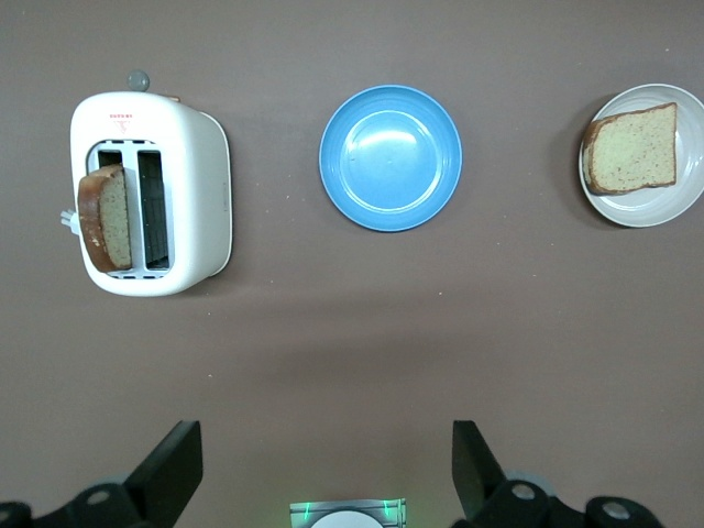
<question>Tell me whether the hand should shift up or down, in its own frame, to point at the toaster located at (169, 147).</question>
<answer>up</answer>
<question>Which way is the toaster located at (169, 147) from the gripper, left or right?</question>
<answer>left</answer>
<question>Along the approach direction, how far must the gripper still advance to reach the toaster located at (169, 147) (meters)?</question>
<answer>0.302</answer>
